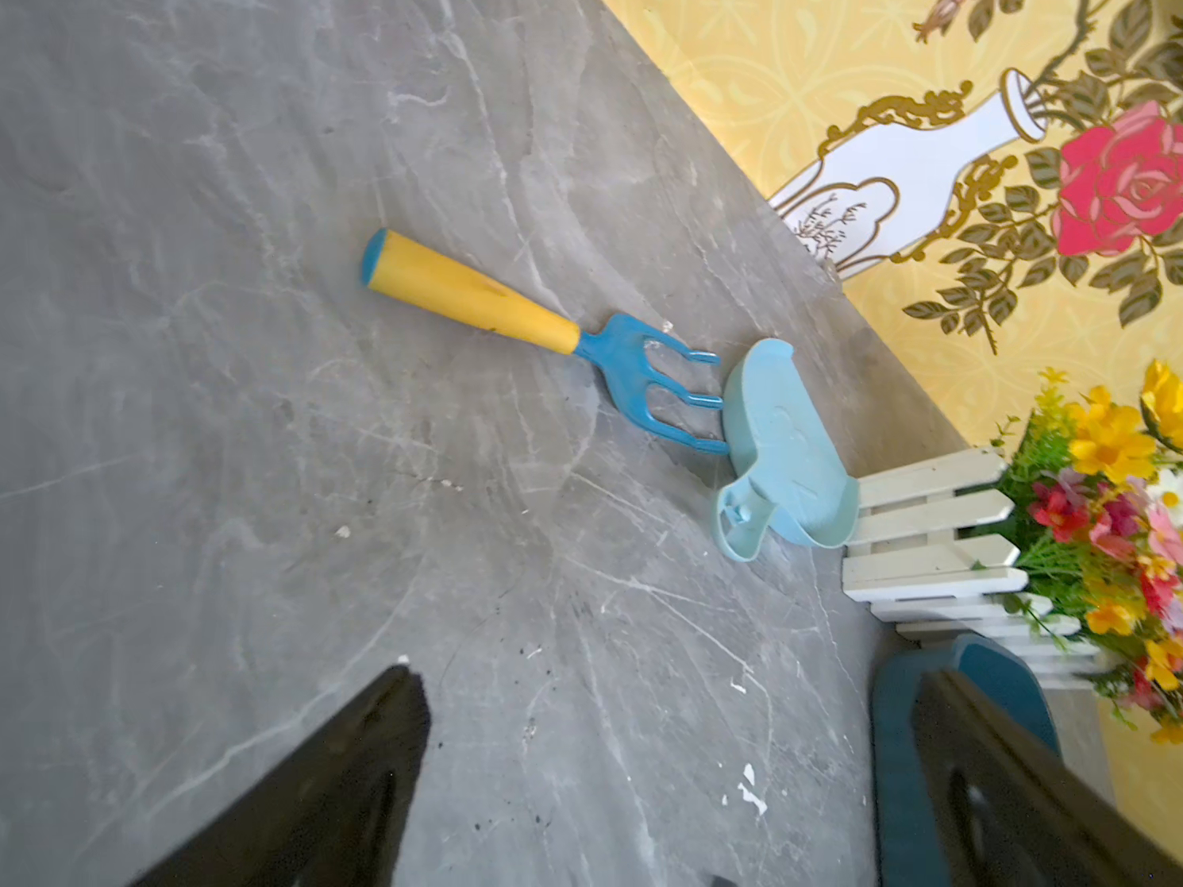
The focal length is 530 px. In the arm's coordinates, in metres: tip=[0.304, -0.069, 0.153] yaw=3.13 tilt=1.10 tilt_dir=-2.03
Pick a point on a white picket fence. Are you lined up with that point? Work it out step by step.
White picket fence: at (931, 577)
Going straight down, the gripper lands at: (405, 691)
Offset right in the image ≈ 0.296 m
Offset up in the image ≈ 0.059 m
Image right, in the arm's axes = (cos(yaw), sin(yaw)) = (cos(3.13), sin(3.13)) = (-1.000, 0.012)
Image up, in the arm's axes = (-sin(yaw), cos(yaw)) = (-0.012, -1.000)
Move = offset right × image right + offset up × image up = 0.296 × (-1.000, 0.012) + 0.059 × (-0.012, -1.000) = (-0.297, -0.055) m
Target = tip + move = (0.304, -0.069) + (-0.297, -0.055) = (0.007, -0.124) m
Length of the move = √((-0.297)² + (-0.055)²) = 0.302 m
Lined up (within 0.02 m)? 0.302 ≥ 0.02, so no
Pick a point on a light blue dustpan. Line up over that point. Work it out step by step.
Light blue dustpan: at (772, 402)
Going straight down, the gripper lands at: (405, 691)
Offset right in the image ≈ 0.232 m
Offset up in the image ≈ 0.183 m
Image right, in the arm's axes = (cos(yaw), sin(yaw)) = (cos(3.13), sin(3.13)) = (-1.000, 0.012)
Image up, in the arm's axes = (-sin(yaw), cos(yaw)) = (-0.012, -1.000)
Move = offset right × image right + offset up × image up = 0.232 × (-1.000, 0.012) + 0.183 × (-0.012, -1.000) = (-0.234, -0.180) m
Target = tip + move = (0.304, -0.069) + (-0.234, -0.180) = (0.070, -0.249) m
Length of the move = √((-0.234)² + (-0.180)²) = 0.295 m
Lined up to begin with (within 0.02 m)? 0.295 ≥ 0.02, so no
